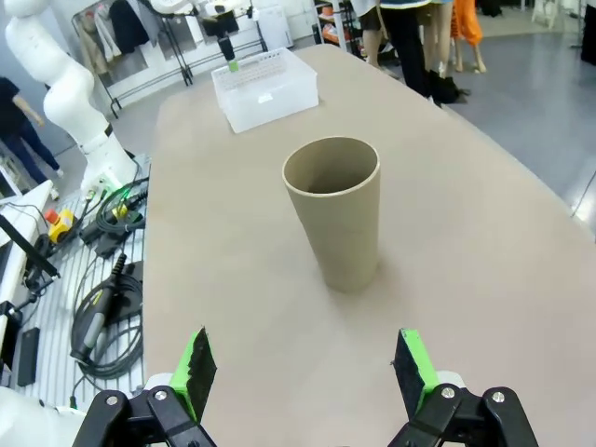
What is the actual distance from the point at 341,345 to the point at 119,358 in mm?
431

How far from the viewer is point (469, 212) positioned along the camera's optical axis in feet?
1.36

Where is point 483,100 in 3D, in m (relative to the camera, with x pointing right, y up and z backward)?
(1.325, 0.974, -2.081)

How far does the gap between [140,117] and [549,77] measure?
13.182ft

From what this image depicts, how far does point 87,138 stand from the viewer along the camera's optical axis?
0.76 meters

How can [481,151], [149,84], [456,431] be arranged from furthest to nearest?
[149,84]
[481,151]
[456,431]

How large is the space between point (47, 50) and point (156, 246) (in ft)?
2.00

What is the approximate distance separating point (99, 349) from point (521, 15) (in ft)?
18.89

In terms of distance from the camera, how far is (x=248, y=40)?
11.614 feet

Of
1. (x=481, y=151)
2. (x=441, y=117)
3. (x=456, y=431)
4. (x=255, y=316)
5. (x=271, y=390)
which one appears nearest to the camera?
(x=456, y=431)

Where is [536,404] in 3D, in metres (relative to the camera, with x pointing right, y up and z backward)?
(0.231, -0.168, -0.244)

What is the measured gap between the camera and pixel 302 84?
24.84 inches

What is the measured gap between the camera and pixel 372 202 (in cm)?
28.6

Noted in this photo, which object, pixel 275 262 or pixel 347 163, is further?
pixel 275 262

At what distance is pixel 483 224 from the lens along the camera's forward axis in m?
0.40

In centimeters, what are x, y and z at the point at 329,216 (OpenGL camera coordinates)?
(2.3, 1.4, -27.9)

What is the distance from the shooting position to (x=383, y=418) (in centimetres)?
28.0

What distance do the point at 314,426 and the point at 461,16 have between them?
2.94 metres

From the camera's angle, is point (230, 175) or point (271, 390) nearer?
point (271, 390)

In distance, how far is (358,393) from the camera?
0.990 ft

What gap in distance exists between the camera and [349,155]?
0.32 metres

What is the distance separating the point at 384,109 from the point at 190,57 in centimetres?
366.1

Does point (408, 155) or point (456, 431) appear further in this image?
point (408, 155)
